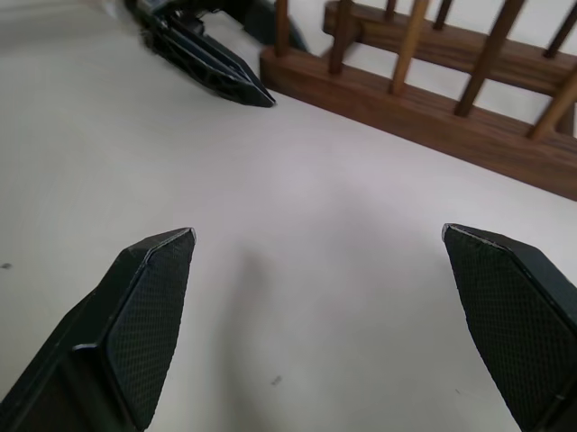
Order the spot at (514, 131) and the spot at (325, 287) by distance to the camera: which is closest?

The spot at (325, 287).

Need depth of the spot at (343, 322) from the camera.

135 mm.

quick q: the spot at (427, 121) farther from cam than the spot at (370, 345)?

Yes.

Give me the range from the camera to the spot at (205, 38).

207 mm.

